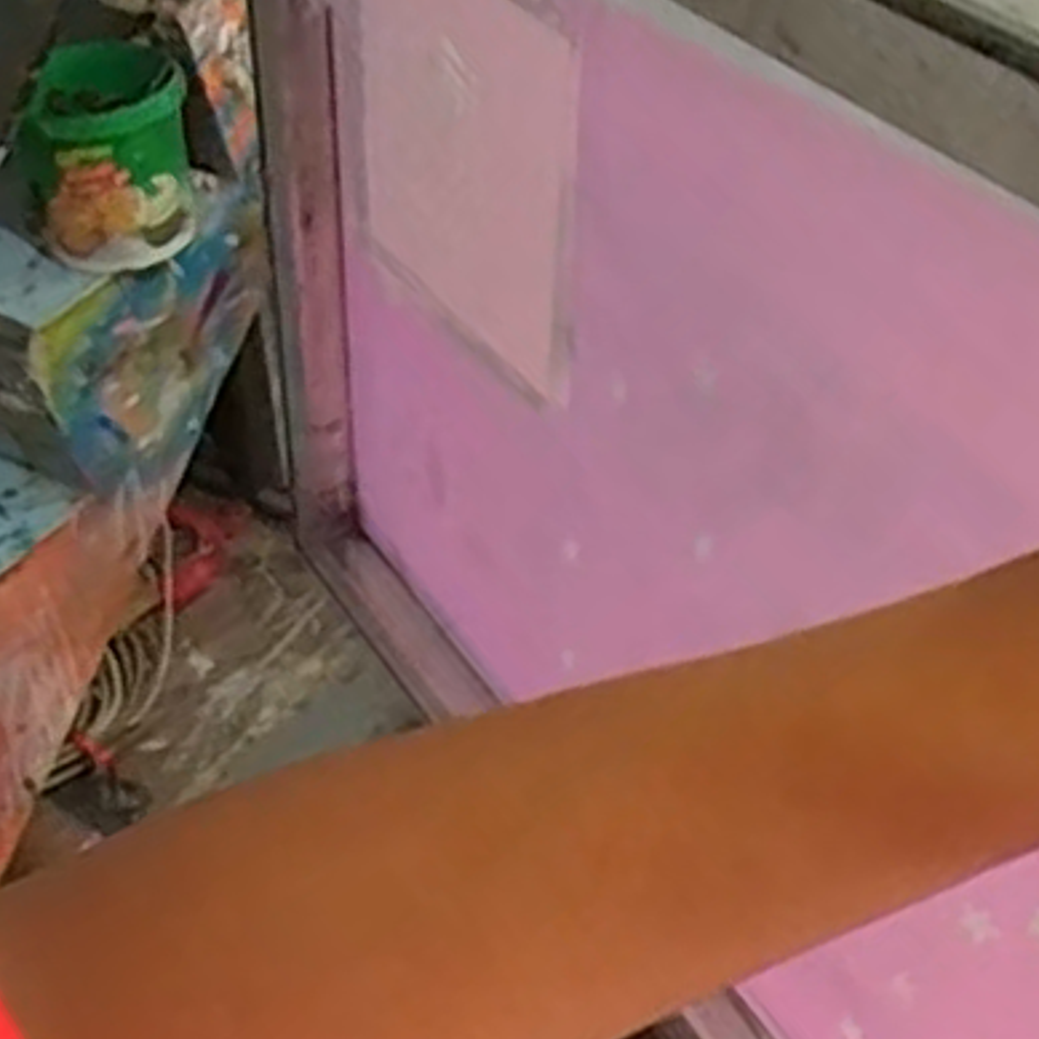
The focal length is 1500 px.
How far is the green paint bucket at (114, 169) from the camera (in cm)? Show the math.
Endpoints: (107, 38), (107, 272)
Physical size ~ 22.2 cm
Apparent size = 272 - 38 = 234 px
Distance = focal length * physical size / apparent size = 1500 * 22.2 / 234 = 142.3 cm
